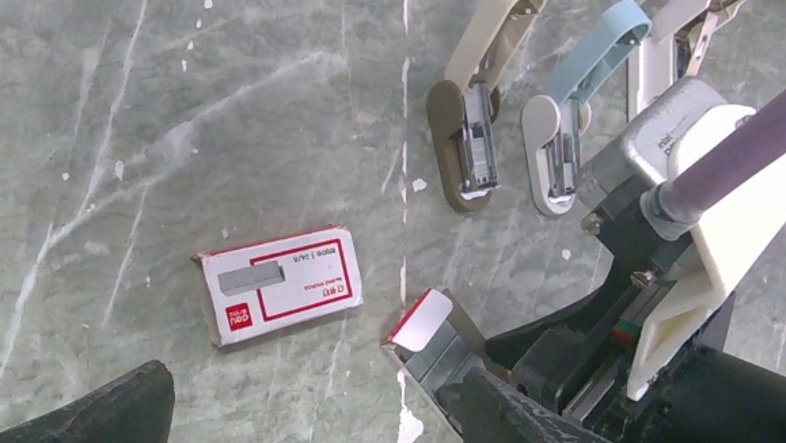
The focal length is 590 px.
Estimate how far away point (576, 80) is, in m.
0.30
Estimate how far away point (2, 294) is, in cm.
21.5
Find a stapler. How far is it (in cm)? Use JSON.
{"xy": [464, 95], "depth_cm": 28.2}
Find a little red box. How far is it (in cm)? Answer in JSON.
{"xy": [281, 280], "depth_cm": 24.9}
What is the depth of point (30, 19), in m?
0.22
